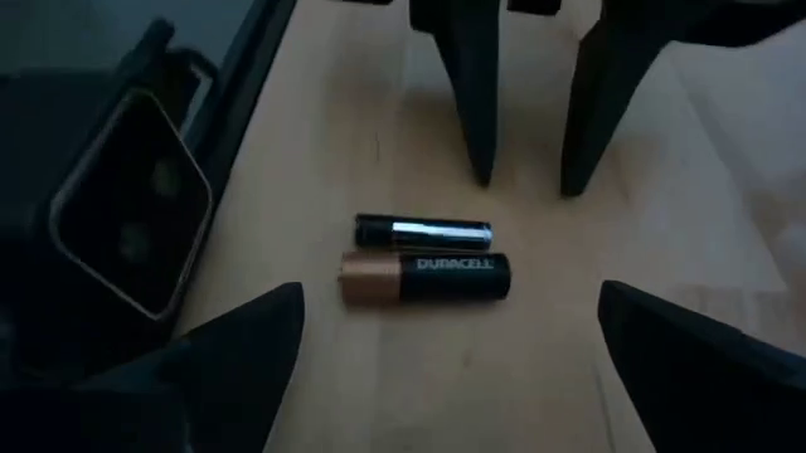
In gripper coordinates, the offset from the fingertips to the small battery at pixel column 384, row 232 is 0.7 in to the left, 0.4 in up and 0.9 in forward.
